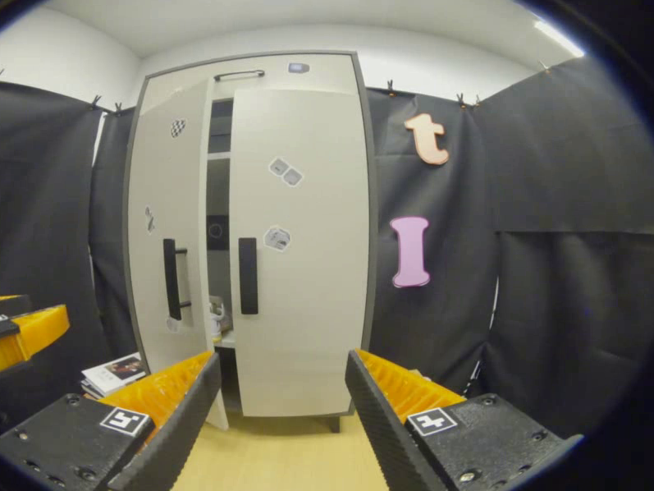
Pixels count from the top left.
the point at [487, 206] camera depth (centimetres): 99
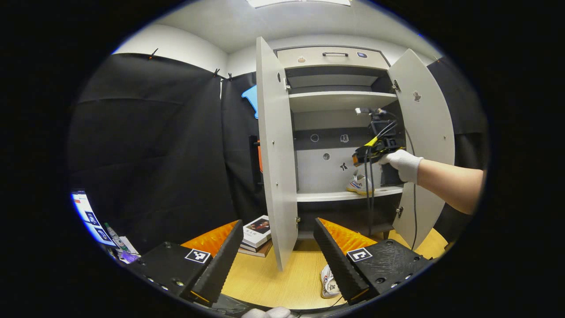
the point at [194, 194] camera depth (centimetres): 72
